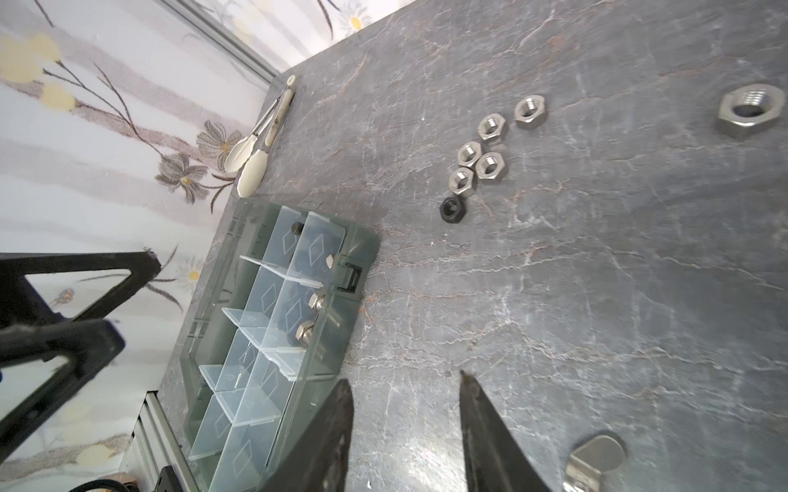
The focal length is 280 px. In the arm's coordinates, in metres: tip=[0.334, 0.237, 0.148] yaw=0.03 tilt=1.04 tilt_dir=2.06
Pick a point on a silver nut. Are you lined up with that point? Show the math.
Silver nut: pixel (532, 108)
Spot straight below the gripper: (520, 380)
Offset right in the image ≈ 0.048 m
Offset up in the image ≈ 0.200 m
Image right, in the arm's axes = (cos(yaw), sin(yaw)) = (cos(0.03), sin(0.03)) = (1.000, 0.030)
Image up, in the arm's axes = (-sin(yaw), cos(yaw)) = (-0.030, 1.000)
Move = offset right * image right + offset up * image up = 0.048 * (1.000, 0.030) + 0.200 * (-0.030, 1.000) = (0.042, 0.201) m
New position = tip + move = (0.334, 0.237) + (0.042, 0.201) = (0.376, 0.438) m
Distance to move = sqrt(0.042^2 + 0.201^2) = 0.205 m
Lined up (within 0.02 m)? 0.205 >= 0.02, so no
